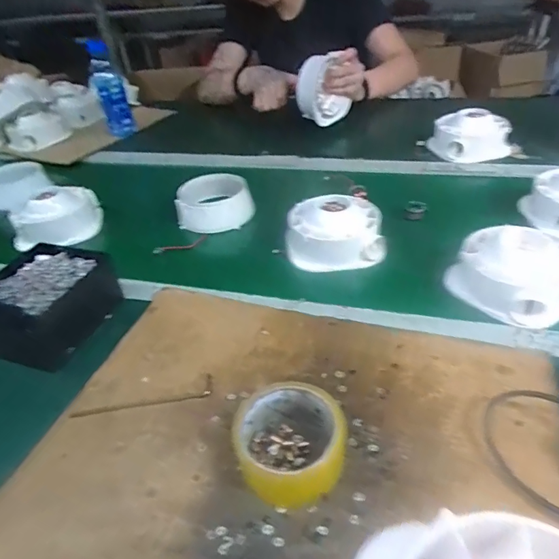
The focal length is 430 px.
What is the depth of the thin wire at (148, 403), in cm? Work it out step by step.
Endpoints: (70, 418), (212, 377)
True span ≈ 15.0 cm
Apparent span = √((212 - 70)² + (418 - 377)²) = 148 px
Depth = focal length · true span / apparent span = 430 · 15.0 / 148 = 43.6 cm
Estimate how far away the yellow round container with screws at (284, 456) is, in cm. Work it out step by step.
Endpoints: (288, 381), (288, 508)
True span ≈ 10.8 cm
Apparent span = 508 - 381 = 127 px
Depth = focal length · true span / apparent span = 430 · 10.8 / 127 = 36.6 cm
